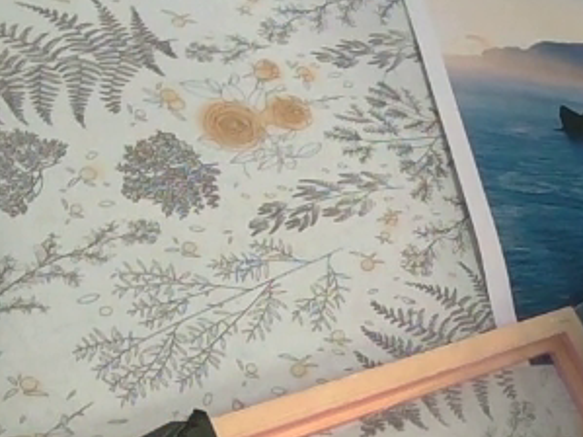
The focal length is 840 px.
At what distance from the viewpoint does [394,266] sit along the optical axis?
531 millimetres

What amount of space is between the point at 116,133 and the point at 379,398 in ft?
0.746

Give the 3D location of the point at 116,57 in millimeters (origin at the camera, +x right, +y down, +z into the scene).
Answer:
(-106, -100, 580)

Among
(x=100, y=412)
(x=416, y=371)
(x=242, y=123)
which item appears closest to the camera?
(x=100, y=412)

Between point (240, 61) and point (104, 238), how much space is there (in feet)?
0.565

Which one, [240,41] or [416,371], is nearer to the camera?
[416,371]

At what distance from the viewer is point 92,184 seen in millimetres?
520

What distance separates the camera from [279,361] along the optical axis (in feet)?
1.563

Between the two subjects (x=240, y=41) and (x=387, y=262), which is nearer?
(x=387, y=262)

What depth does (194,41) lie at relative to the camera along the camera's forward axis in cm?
60.3

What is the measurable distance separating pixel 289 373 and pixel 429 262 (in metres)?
0.126

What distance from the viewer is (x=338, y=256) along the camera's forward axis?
527 mm

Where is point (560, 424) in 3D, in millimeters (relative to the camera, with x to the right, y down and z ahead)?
(165, 126, 488)

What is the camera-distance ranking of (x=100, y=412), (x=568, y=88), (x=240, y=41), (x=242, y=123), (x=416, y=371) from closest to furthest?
(x=100, y=412)
(x=416, y=371)
(x=242, y=123)
(x=240, y=41)
(x=568, y=88)

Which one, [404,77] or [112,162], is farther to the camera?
[404,77]

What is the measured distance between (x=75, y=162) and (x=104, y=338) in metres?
0.115

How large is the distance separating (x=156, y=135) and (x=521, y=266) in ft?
0.810

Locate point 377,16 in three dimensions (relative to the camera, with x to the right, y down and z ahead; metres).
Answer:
(0.068, -0.153, 0.664)

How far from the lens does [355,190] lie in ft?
1.835

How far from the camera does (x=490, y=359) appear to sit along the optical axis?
497 millimetres

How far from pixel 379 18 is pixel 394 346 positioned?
282 mm

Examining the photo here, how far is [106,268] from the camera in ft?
1.608

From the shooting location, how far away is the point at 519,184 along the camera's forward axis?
59.3 centimetres
